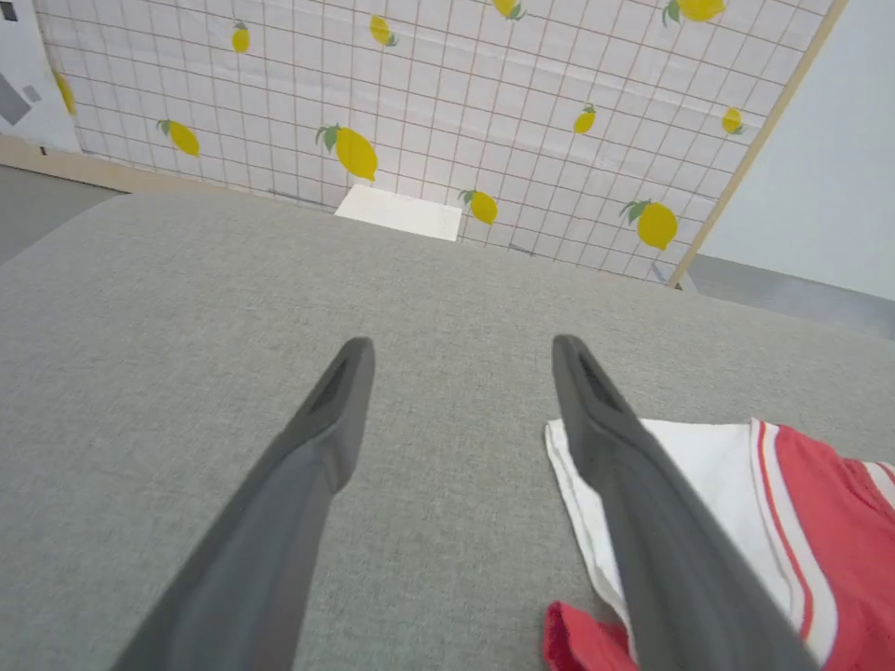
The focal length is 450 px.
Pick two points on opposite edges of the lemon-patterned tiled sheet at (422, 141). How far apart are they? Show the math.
Real size ≈ 126.2 cm
Endpoints: (80, 141), (753, 141)
Size in pixels = 753 - 80 = 673 px
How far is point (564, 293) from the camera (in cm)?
36.4
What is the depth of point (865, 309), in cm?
110.6
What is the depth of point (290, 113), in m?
0.806
